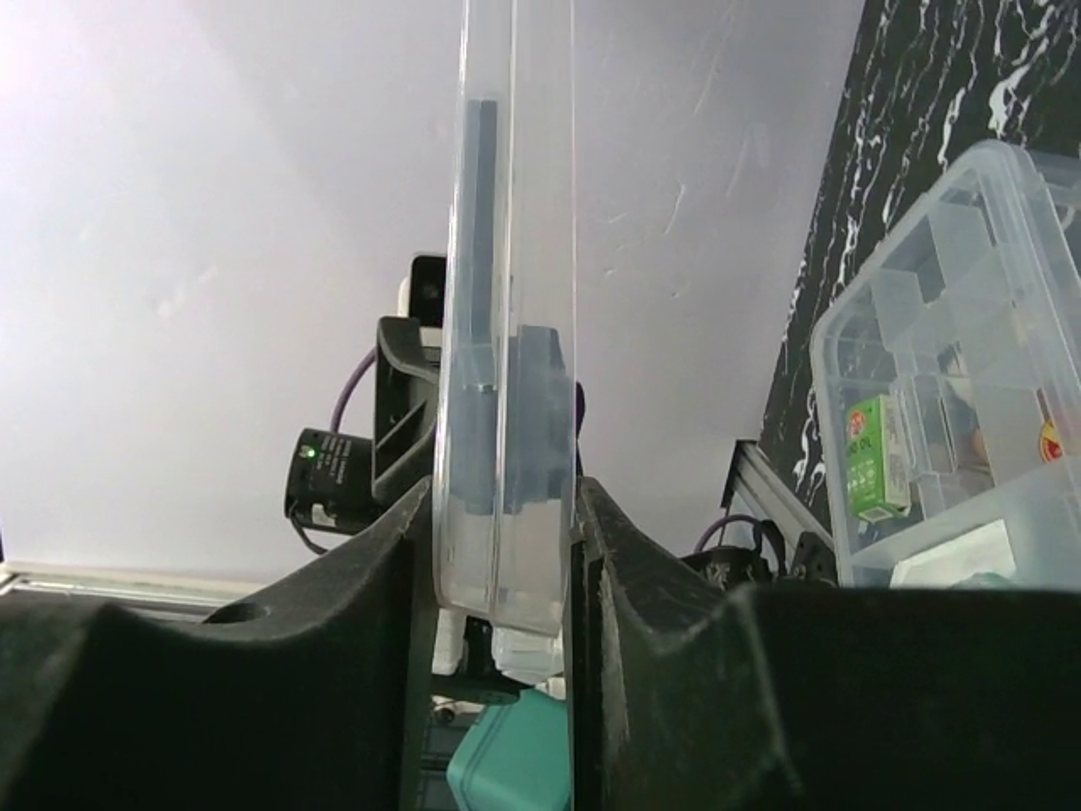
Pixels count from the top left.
From end to end, how long is the green packet at (x=880, y=497)?
1) 14 cm
2) 9 cm
3) 21 cm
4) 6 cm
4
what depth is the green packet at (x=880, y=497) at
1) 7 cm
2) 19 cm
3) 33 cm
4) 11 cm
3
